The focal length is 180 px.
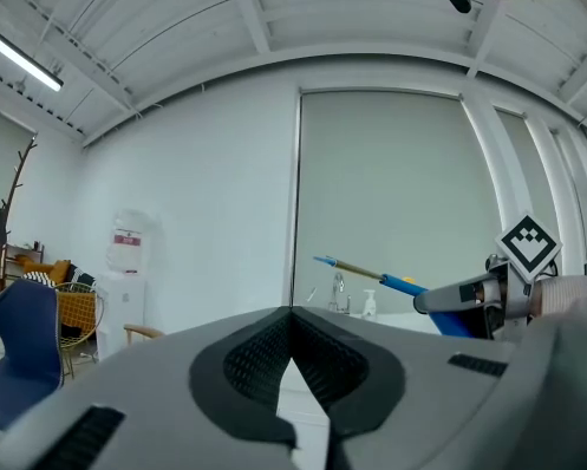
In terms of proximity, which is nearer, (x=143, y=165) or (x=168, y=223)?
(x=168, y=223)

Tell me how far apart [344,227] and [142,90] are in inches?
104.58

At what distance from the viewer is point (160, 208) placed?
1.19 m

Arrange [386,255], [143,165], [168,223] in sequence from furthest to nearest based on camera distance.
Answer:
[143,165] → [168,223] → [386,255]

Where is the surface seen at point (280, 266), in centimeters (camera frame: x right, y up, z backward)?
(-6.9, -16.8, -94.7)

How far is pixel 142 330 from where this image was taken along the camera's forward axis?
659mm

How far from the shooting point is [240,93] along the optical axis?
1.25 metres

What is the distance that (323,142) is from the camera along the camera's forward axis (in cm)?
120.1

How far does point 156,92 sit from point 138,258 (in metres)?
1.73

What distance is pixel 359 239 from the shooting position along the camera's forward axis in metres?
1.06

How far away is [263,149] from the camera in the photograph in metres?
1.09

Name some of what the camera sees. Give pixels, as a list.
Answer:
- squeegee (378, 276)

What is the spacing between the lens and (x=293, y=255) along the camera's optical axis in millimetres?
1098

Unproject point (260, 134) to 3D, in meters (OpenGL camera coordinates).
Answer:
(-0.230, 0.706, -1.123)

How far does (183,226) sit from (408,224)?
4.858 feet

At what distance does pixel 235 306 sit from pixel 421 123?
6.095 ft

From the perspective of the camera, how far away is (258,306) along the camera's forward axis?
3.066ft

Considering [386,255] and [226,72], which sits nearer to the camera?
[386,255]
